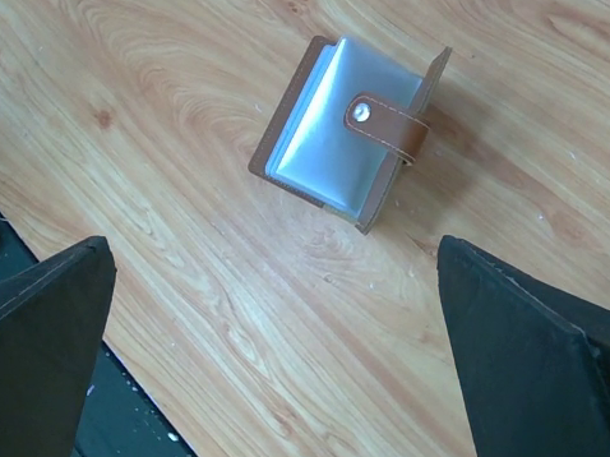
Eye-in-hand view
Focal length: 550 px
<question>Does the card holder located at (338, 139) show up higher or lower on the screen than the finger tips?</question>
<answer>higher</answer>
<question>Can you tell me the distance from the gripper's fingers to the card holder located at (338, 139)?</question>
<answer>8 in</answer>
